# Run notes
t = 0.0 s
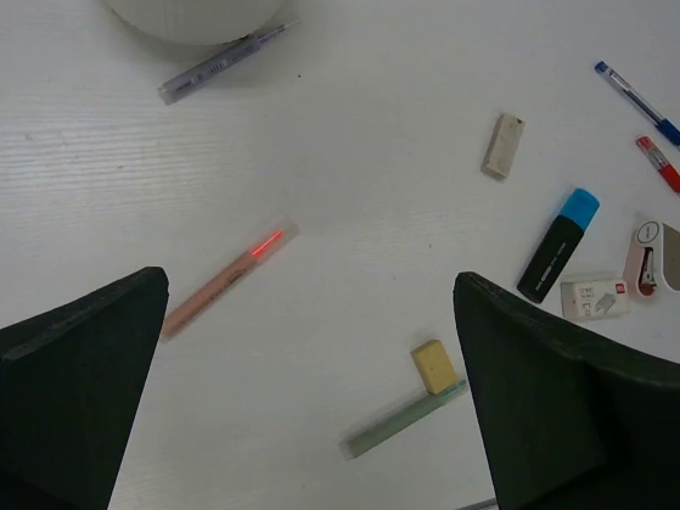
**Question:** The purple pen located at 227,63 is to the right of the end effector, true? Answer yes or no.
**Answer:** no

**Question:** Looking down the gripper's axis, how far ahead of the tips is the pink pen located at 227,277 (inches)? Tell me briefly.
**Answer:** 3.7 inches ahead.

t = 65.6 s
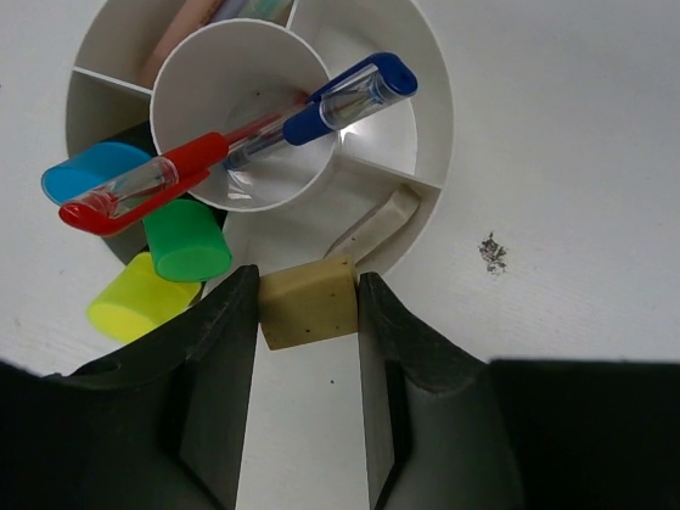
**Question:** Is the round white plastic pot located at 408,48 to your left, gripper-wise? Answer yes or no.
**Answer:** no

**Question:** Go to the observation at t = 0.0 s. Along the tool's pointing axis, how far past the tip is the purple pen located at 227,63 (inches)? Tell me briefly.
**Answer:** Something like 9.0 inches.

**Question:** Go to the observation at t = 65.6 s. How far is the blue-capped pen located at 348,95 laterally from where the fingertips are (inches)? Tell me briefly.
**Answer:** Probably 0.5 inches to the right.

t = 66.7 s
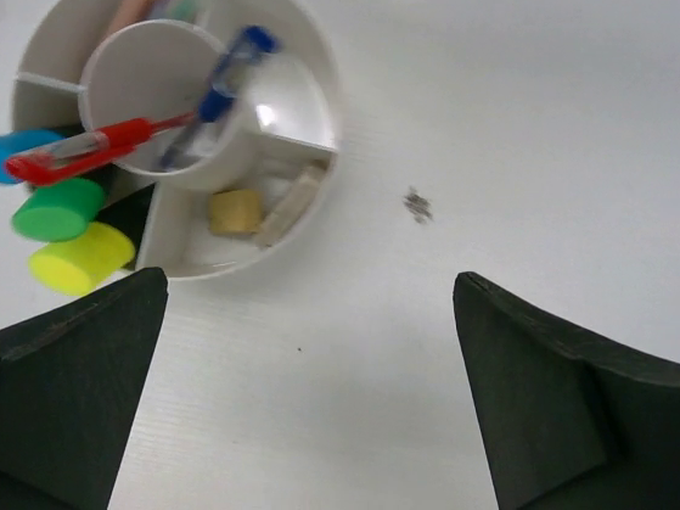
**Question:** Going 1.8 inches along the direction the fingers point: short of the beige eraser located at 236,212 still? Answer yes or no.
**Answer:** yes

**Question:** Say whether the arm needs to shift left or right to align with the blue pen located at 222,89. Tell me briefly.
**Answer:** Left, that's it.

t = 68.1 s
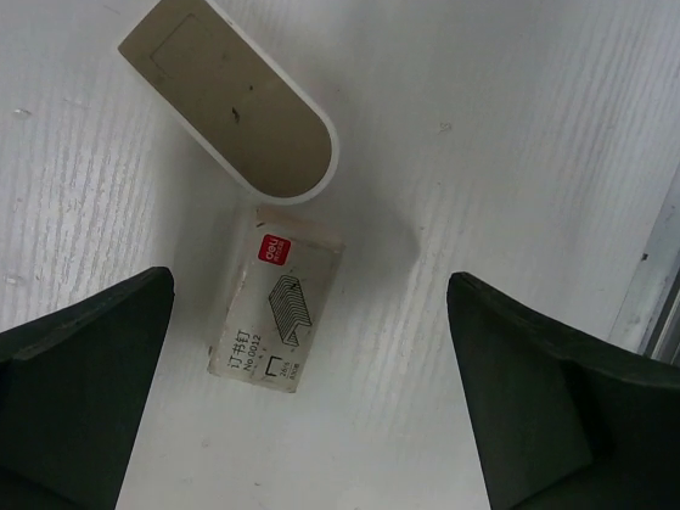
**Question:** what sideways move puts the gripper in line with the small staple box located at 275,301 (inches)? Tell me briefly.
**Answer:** Probably 0.4 inches to the left.

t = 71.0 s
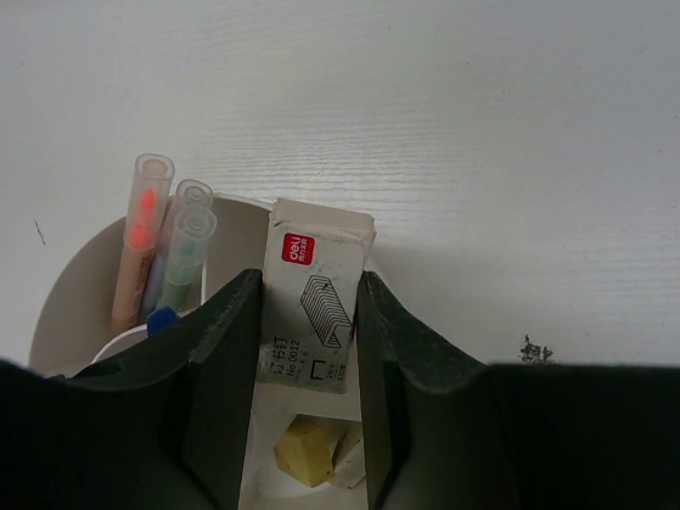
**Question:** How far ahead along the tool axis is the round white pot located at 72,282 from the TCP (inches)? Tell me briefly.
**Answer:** 0.7 inches forward.

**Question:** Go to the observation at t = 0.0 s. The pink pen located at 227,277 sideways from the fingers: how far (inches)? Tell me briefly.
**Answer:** Estimate: 2.4 inches to the left.

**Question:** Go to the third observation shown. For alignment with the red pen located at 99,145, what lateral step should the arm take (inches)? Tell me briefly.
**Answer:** Just about 2.9 inches to the left.

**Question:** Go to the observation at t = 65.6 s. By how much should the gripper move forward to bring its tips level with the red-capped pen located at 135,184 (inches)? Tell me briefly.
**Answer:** 0.3 inches.

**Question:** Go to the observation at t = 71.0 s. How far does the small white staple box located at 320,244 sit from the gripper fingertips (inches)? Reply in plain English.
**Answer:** About 0.9 inches from the small white staple box located at 320,244.

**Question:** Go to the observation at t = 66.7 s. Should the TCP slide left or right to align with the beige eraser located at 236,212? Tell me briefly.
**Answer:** Left.

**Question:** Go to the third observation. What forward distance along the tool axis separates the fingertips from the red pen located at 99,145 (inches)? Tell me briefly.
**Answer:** Close to 1.8 inches.

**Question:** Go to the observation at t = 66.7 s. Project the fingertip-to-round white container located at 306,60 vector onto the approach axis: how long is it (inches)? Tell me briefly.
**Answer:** Close to 5.1 inches.

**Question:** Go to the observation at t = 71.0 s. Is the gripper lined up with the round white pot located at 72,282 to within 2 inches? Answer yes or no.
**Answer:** no

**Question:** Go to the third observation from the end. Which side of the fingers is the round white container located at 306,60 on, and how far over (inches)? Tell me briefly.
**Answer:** About 0.2 inches to the left, I think.

